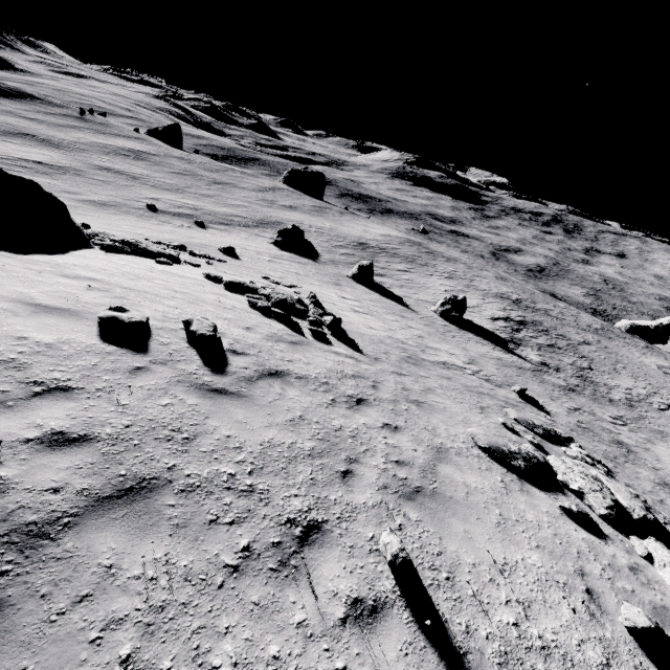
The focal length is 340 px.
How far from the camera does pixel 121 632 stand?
2801 millimetres

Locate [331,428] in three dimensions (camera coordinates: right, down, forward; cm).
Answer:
(-7, 186, 665)

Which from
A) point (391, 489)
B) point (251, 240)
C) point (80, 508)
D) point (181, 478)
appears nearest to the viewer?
point (80, 508)

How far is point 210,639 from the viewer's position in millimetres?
2996

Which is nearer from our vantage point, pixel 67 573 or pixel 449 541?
pixel 67 573

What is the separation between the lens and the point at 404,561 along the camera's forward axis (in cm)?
408

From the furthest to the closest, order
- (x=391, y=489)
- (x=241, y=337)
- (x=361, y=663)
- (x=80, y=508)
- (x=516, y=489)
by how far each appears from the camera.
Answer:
(x=241, y=337) → (x=516, y=489) → (x=391, y=489) → (x=80, y=508) → (x=361, y=663)

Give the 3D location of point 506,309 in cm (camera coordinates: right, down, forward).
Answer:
(1919, -288, 3756)

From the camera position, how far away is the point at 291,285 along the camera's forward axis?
68.2ft

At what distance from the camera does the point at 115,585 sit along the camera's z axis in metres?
3.06

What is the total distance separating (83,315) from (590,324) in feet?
179

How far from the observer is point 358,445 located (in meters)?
6.50

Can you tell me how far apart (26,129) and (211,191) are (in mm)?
37729

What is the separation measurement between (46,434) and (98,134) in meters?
101

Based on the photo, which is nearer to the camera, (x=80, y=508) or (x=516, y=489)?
(x=80, y=508)

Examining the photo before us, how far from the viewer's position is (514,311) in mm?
37812

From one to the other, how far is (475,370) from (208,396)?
1538 cm

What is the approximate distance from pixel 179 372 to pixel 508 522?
6.69m

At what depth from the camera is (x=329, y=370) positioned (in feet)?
31.1

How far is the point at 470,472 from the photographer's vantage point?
23.5 ft

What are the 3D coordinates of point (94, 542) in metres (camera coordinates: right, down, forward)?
(-2.36, 2.05, 3.30)

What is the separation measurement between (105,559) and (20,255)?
997cm

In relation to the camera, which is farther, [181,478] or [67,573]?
[181,478]
